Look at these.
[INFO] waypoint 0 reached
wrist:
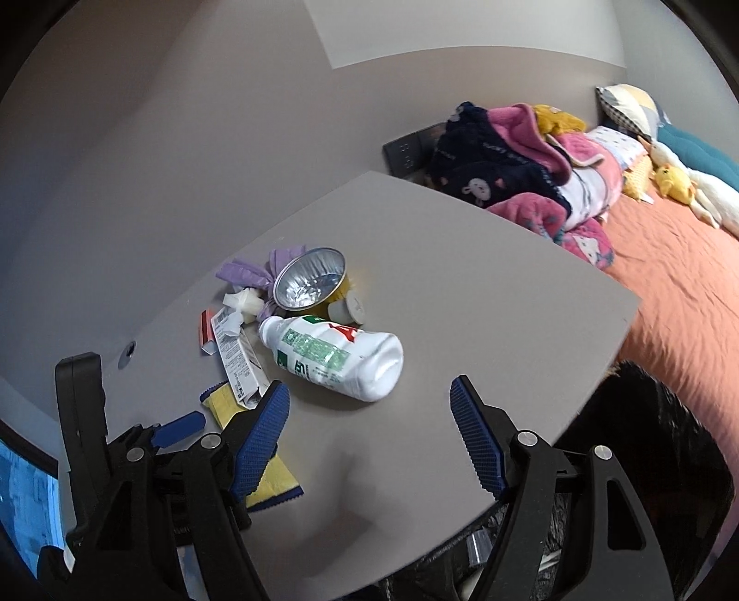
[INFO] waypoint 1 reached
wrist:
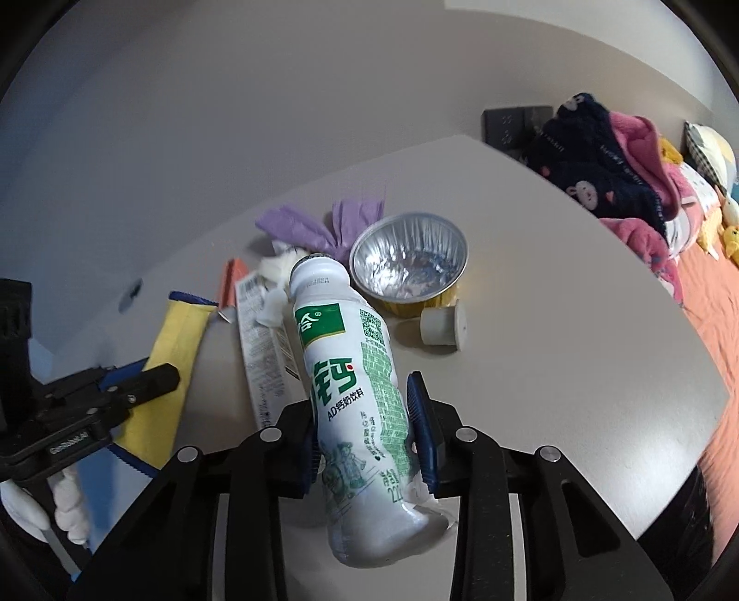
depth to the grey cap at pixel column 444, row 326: 0.162 metres
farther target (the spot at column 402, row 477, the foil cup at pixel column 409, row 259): the foil cup at pixel column 409, row 259
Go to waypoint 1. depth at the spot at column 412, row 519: 0.066 metres
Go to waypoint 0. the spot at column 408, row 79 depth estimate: 0.413 metres
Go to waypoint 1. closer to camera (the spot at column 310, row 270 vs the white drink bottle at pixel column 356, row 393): the white drink bottle at pixel column 356, row 393
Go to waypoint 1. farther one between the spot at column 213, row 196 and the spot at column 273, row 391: the spot at column 213, row 196
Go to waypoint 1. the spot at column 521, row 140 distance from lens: 0.389 metres
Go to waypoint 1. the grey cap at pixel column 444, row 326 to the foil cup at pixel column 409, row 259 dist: 0.071 metres
